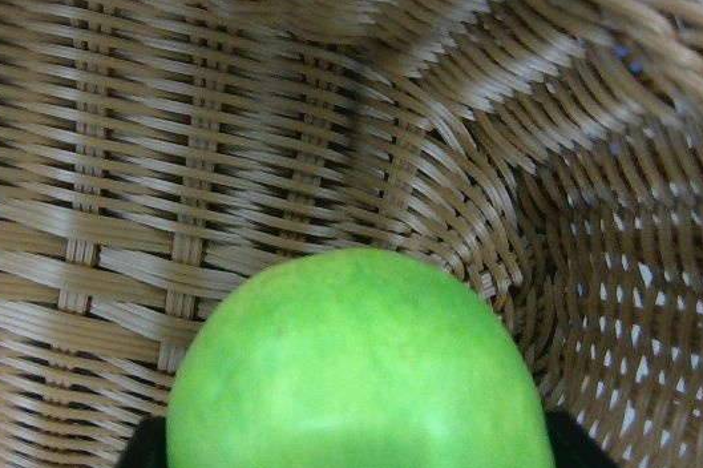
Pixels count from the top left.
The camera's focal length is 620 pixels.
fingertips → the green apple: 4.8 cm.
